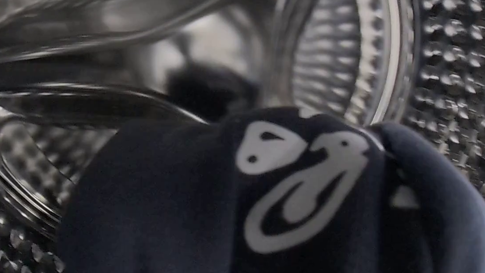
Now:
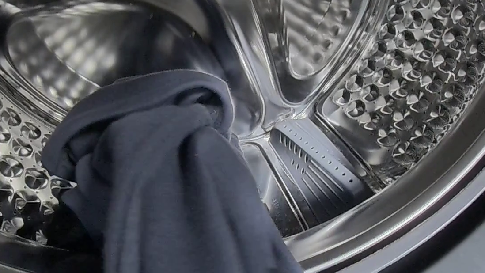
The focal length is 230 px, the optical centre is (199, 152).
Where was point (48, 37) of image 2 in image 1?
[42, 143]
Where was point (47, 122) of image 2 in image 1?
[38, 229]
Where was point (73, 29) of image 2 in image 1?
[69, 139]
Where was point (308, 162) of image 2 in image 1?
out of view
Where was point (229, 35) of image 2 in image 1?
hidden
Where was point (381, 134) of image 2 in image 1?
hidden
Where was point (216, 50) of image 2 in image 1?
hidden
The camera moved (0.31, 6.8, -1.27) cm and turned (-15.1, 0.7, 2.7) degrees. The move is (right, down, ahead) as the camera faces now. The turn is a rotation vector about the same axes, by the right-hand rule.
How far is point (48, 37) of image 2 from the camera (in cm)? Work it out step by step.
Same point in image 1: (42, 143)
Lens distortion: too large to triangulate
Depth ≈ 19.9 cm
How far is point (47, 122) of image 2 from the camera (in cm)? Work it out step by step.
Same point in image 1: (38, 229)
Lens distortion: too large to triangulate
Depth ≈ 23.4 cm
